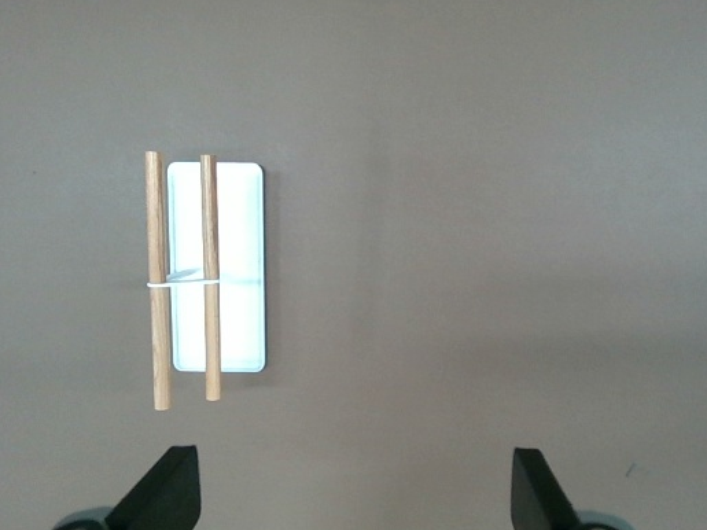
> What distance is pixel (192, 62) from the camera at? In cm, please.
61.6
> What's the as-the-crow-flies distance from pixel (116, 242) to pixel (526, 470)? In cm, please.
60.1
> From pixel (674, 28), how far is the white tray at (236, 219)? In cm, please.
54.6
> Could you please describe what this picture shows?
Two wooden sticks joined by a thin white band lie across a pale rectangular object on a plain grey-brown surface, with two dark gripper fingers at the bottom edge.
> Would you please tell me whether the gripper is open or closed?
It is open.
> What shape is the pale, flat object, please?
It is a rectangle with rounded corners.
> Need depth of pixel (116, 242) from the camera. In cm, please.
63.5
